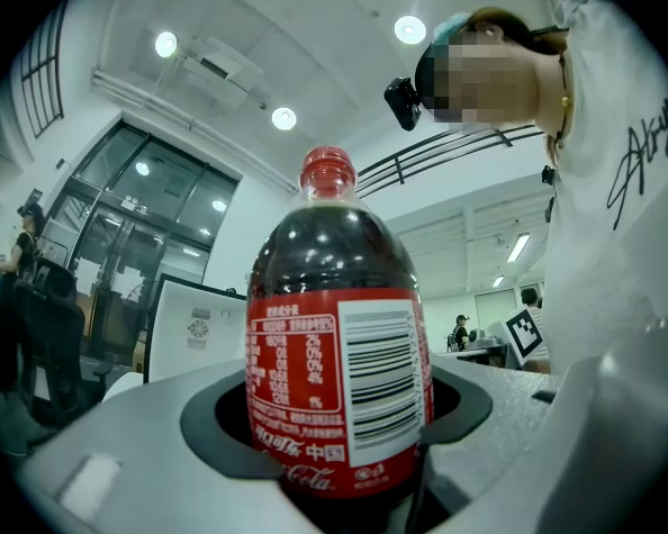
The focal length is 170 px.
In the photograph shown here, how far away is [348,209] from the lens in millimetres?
83

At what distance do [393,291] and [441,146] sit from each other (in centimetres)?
300.7

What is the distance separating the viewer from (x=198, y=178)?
3.170 meters

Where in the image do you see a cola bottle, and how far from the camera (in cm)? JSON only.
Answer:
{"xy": [335, 358], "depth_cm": 5.0}

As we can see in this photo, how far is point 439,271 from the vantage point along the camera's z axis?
11.919ft

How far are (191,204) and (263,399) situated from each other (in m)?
4.544

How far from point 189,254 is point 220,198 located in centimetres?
153.4

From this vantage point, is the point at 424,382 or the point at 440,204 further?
the point at 440,204

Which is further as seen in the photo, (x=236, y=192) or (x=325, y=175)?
(x=236, y=192)

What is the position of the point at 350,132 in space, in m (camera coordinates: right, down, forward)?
(0.357, -3.264, 3.470)

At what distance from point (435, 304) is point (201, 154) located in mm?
8294

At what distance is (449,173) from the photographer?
168.7 cm

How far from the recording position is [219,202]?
350.6cm

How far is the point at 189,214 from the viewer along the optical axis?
2.983 meters

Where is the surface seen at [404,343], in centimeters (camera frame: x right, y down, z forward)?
(2.6, 2.8, 5.6)

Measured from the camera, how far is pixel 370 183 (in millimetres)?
2696

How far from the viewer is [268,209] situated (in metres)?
4.180

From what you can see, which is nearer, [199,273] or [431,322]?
[199,273]
